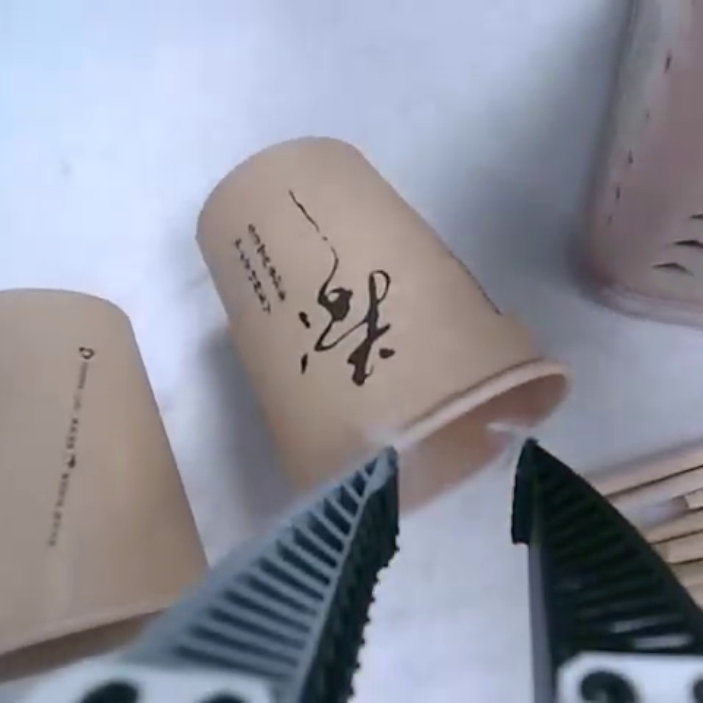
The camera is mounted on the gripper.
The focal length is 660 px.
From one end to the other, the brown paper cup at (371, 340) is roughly 9.6 centimeters.
